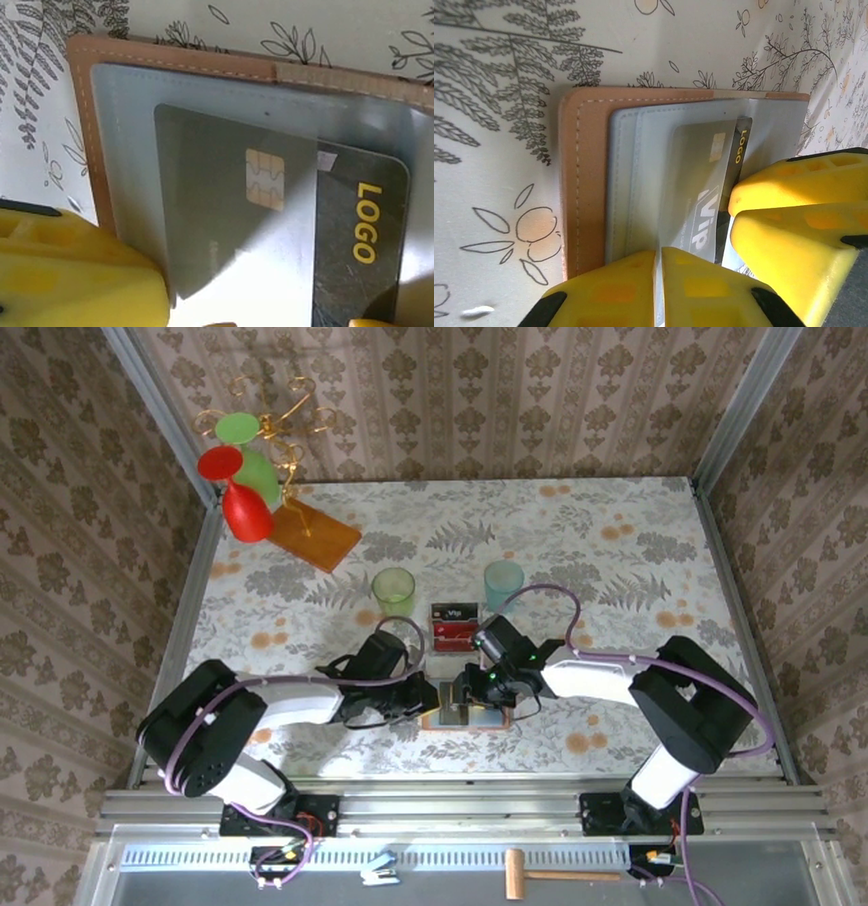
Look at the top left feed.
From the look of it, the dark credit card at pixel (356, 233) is 85 mm from the camera.
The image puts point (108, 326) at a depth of 108 mm.
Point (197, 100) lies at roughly 102 mm from the camera.
